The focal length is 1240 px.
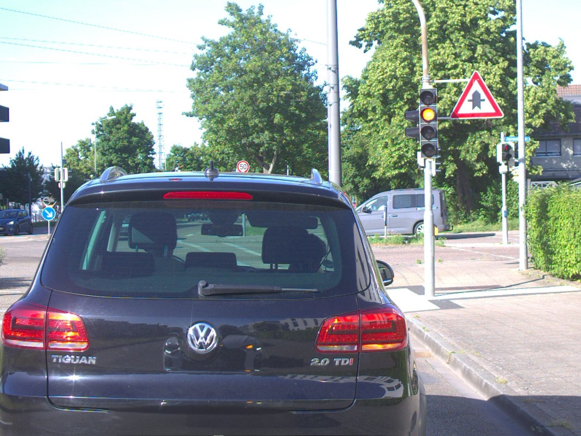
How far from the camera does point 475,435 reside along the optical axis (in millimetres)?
8417

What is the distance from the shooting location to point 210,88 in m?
70.1

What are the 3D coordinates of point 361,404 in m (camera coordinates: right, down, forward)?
(0.27, 0.71, 4.75)

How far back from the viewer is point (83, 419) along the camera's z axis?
4659 millimetres

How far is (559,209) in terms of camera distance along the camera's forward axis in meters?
21.5

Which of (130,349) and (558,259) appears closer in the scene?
(130,349)

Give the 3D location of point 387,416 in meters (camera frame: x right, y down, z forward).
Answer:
(0.37, 0.74, 4.71)

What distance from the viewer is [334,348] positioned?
4.70 meters

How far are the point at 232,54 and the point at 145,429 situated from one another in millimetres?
64235

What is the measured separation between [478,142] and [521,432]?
41.2 meters

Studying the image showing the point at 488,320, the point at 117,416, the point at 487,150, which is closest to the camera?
the point at 117,416

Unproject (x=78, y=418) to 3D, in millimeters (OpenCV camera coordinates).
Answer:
(-785, 737, 4617)

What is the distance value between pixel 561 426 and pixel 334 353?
12.4ft

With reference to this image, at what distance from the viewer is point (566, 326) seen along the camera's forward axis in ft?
46.5

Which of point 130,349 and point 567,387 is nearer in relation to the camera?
point 130,349

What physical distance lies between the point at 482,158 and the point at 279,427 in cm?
4510

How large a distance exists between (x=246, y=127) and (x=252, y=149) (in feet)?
5.45

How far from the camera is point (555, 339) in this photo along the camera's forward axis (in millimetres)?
12972

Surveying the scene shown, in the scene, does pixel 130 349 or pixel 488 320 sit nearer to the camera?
pixel 130 349

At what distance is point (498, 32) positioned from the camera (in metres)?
49.4

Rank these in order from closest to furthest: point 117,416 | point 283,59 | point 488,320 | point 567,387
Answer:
point 117,416
point 567,387
point 488,320
point 283,59

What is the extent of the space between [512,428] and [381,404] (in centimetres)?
421

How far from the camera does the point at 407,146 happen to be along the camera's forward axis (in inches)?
1946
